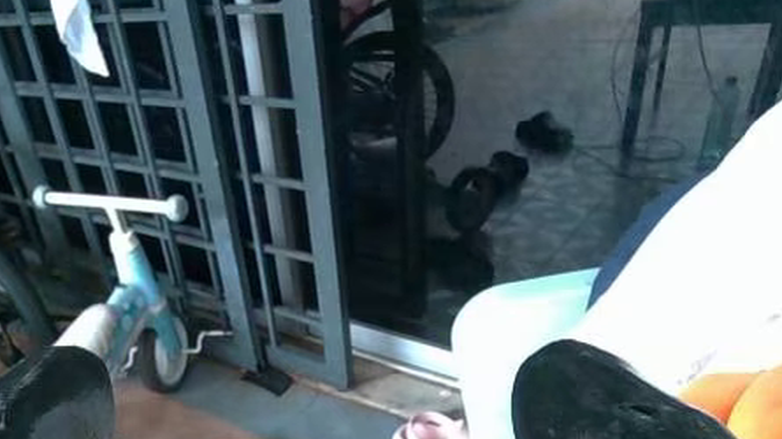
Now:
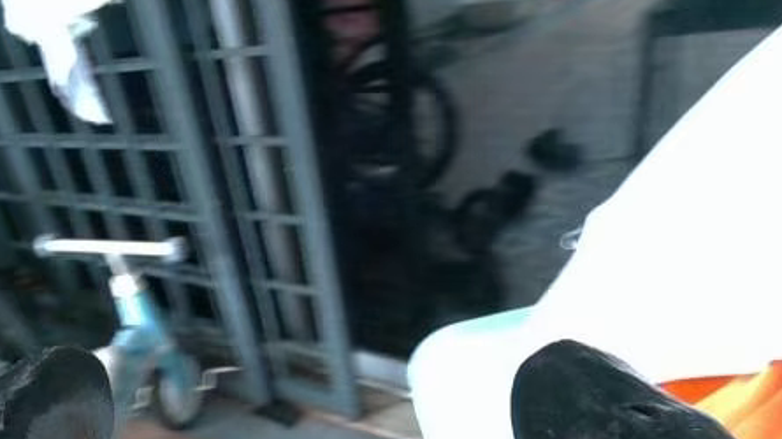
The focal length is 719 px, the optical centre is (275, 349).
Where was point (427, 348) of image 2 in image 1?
[461, 317]
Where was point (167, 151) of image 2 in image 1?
[168, 108]
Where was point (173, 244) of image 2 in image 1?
[172, 203]
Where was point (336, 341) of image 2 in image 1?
[329, 310]
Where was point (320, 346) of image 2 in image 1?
[313, 314]
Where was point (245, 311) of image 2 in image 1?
[238, 275]
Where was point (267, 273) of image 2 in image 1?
[264, 237]
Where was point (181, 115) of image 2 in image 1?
[186, 70]
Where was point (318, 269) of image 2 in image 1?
[319, 236]
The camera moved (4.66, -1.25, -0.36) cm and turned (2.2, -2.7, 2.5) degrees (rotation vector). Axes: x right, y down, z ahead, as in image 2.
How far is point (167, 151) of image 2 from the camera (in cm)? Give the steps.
In image 1: (168, 108)
Lens distortion: small
With the camera's turn undone = (168, 108) rotated by (-2.2, 2.7, -2.5) degrees = (194, 144)
Shift in x = 194 - 167 = 27 px
Pixels from centre = 194 - 275 = -81 px
Depth = (focal length * move right - pixels from centre * move ahead) / shift = (719 * 4.66 - (-81) * (-0.36)) / 27 = (3350.54 - 29.16) / 27 = 3321.38 / 27 = 123.0 cm
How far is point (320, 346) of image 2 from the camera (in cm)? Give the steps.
In image 1: (313, 314)
Lens distortion: small
With the camera's turn undone = (313, 314) rotated by (-2.2, 2.7, -2.5) degrees = (346, 339)
Shift in x = 346 - 320 = 26 px
Pixels from centre = 346 - 275 = 71 px
Depth = (focal length * move right - pixels from centre * move ahead) / shift = (719 * 4.66 - 71 * (-0.36)) / 26 = (3350.54 - (-25.56)) / 26 = 3376.1 / 26 = 129.8 cm
